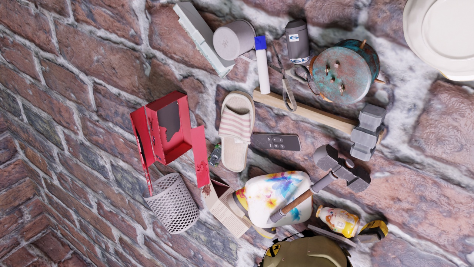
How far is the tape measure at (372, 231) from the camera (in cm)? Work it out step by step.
Edge pixels: (359, 232), (388, 232)
Actual size across the view ≈ 7.1 cm
Size in the image = 388 - 359 = 29 px
Focal length ≈ 340 px
Depth = focal length · actual size / size in the image = 340 · 7.1 / 29 = 83.2 cm
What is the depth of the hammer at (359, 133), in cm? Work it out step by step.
Edge pixels: (253, 93), (383, 137)
Actual size across the view ≈ 32.1 cm
Size in the image = √((383 - 253)² + (137 - 93)²) = 137 px
Depth = focal length · actual size / size in the image = 340 · 32.1 / 137 = 79.7 cm
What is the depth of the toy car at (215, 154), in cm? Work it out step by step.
Edge pixels: (221, 144), (209, 164)
Actual size across the view ≈ 7.3 cm
Size in the image = √((221 - 209)² + (164 - 144)²) = 23 px
Depth = focal length · actual size / size in the image = 340 · 7.3 / 23 = 107.9 cm
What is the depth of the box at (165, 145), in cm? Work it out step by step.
Edge pixels: (163, 96), (185, 230)
Actual size across the view ≈ 39.6 cm
Size in the image = √((185 - 163)² + (230 - 96)²) = 136 px
Depth = focal length · actual size / size in the image = 340 · 39.6 / 136 = 99.0 cm
